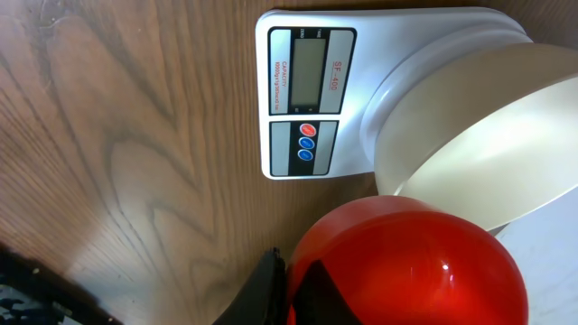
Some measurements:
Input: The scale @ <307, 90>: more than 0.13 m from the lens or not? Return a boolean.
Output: True
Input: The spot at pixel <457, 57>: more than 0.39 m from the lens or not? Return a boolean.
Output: False
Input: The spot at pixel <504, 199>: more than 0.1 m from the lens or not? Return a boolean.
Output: True
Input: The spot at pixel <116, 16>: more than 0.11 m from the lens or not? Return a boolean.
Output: True
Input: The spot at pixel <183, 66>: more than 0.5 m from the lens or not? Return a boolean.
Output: False
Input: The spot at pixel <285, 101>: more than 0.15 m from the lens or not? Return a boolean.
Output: True
